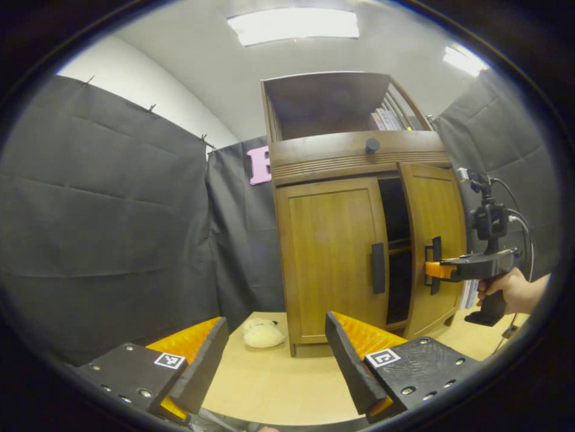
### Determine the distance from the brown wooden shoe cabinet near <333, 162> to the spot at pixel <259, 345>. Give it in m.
About 0.503 m apart.

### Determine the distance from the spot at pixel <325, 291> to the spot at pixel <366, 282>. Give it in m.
About 0.075 m apart.

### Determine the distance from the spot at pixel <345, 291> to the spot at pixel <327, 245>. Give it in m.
About 0.101 m apart.

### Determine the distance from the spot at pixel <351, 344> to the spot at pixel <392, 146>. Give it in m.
About 0.382 m apart.

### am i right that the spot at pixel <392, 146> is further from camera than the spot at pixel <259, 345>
no

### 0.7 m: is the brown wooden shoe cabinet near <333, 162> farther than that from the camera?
no

